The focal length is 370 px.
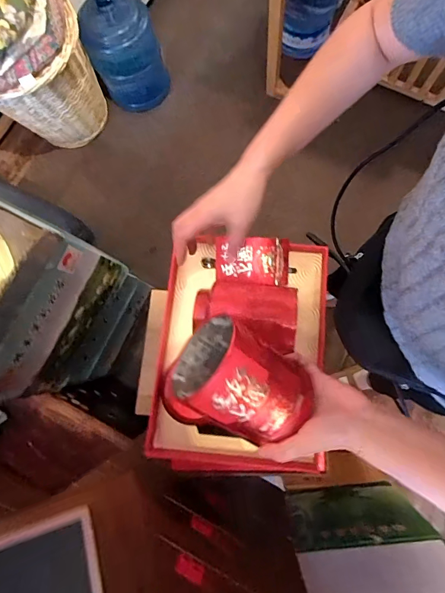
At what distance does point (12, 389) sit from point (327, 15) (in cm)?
157.8

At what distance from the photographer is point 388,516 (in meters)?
0.826

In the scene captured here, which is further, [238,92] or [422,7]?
[238,92]

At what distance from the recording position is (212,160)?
4.467 feet

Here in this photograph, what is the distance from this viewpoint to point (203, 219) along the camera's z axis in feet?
1.396

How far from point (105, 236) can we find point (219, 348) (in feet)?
3.357

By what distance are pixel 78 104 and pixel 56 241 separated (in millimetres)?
927

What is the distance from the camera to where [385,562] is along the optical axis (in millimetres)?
645

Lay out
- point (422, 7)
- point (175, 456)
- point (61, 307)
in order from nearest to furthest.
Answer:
point (422, 7)
point (175, 456)
point (61, 307)

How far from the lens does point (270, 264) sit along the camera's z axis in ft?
1.814

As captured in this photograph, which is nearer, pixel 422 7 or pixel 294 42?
pixel 422 7

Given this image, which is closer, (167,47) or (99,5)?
(99,5)

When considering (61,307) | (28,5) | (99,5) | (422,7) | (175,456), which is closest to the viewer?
(422,7)

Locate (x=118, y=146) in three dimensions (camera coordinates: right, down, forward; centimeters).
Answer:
(-37.2, -54.8, 131.3)

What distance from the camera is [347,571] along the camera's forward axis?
636mm

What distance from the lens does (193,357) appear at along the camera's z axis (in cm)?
43.9

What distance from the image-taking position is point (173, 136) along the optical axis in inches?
51.81

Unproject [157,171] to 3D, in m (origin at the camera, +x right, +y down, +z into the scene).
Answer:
(-0.238, -0.467, 1.339)

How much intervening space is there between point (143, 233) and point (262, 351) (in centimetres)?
108.2

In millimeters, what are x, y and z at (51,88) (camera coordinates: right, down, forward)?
(-547, -673, 1166)

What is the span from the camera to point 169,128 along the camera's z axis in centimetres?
131.2

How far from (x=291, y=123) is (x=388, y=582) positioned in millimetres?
698

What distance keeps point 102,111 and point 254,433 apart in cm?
147.4
